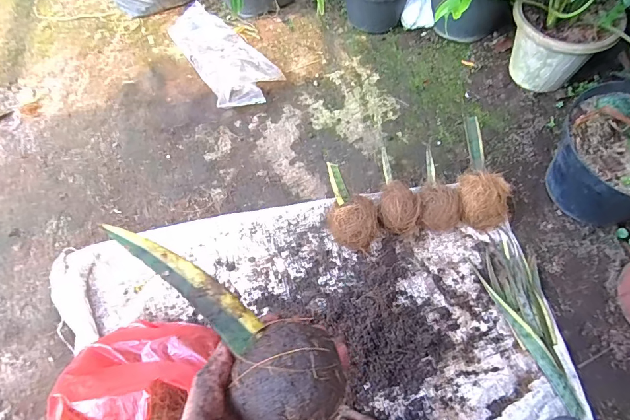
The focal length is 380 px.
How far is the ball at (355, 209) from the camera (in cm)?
76.8
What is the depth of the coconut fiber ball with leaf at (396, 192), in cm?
82.3
